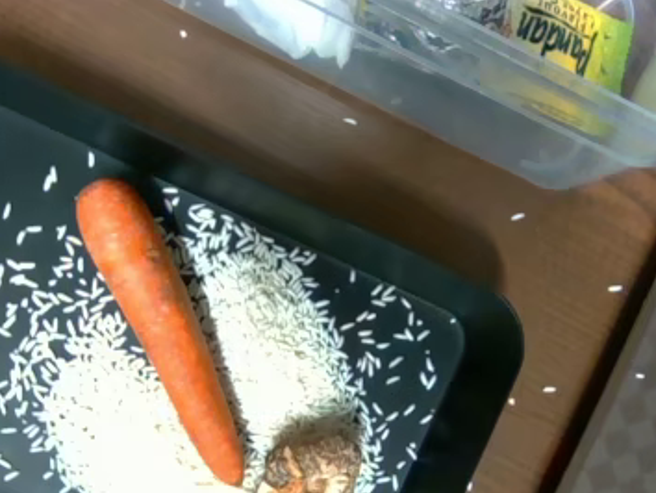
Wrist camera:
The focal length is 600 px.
Is the breadth of the orange carrot at (119,228) smaller than 4 cm? Return a boolean. -> true
So how far away from us is the orange carrot at (119,228) in this picture? A rough figure will do. -> approximately 23 cm
real length of the orange carrot at (119,228)? A rough figure will do. -> approximately 13 cm
